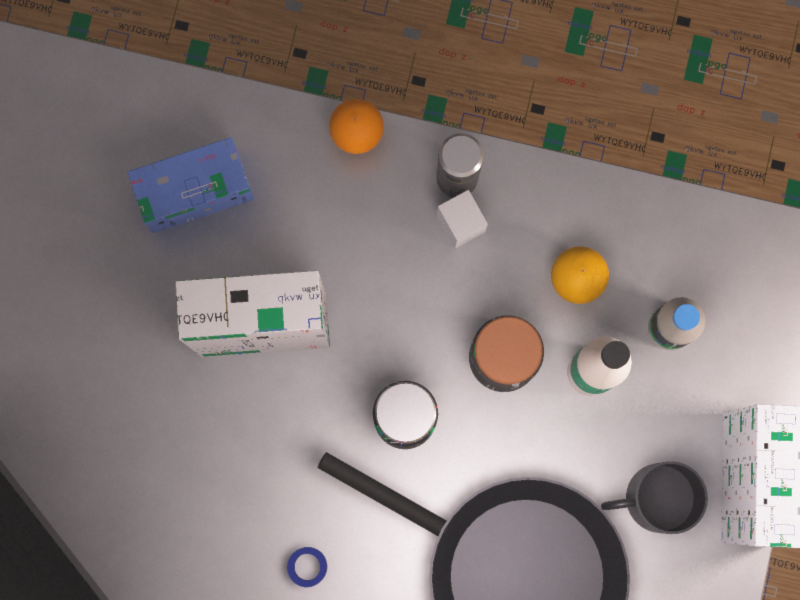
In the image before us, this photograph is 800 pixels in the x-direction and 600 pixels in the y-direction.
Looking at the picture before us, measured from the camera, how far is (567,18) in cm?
285.3

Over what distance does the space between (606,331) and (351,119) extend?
41.2cm

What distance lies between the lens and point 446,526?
1892 mm

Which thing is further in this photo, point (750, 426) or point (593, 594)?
point (593, 594)

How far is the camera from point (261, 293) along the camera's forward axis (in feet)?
5.762

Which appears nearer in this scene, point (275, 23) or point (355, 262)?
point (355, 262)

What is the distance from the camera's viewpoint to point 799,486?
5.758 feet

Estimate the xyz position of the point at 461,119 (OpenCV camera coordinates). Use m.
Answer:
(0.110, -0.324, 2.828)

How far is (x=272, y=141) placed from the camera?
6.559 feet

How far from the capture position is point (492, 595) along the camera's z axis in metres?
1.921

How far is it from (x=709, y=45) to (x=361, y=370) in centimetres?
120.5

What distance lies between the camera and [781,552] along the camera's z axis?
2728 millimetres

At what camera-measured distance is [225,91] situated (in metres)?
2.008

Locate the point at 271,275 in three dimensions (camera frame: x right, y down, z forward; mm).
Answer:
(-143, -27, 1759)

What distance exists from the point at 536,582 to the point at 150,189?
0.671m

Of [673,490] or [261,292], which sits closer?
[261,292]

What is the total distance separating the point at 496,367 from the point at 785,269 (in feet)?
1.329
